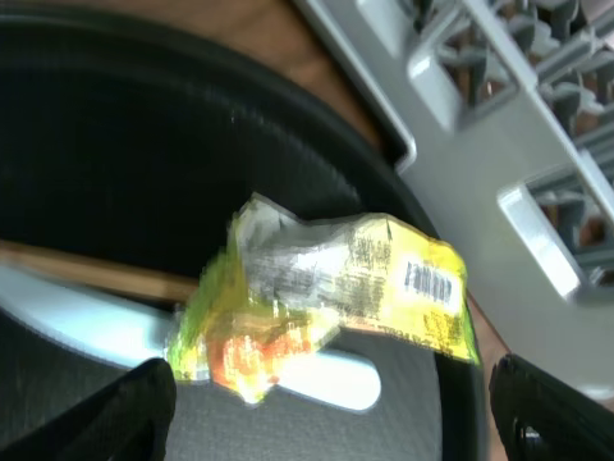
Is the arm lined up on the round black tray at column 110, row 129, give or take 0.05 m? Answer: No.
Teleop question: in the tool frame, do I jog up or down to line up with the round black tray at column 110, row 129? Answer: Up.
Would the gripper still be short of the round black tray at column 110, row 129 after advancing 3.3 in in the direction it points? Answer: Yes.
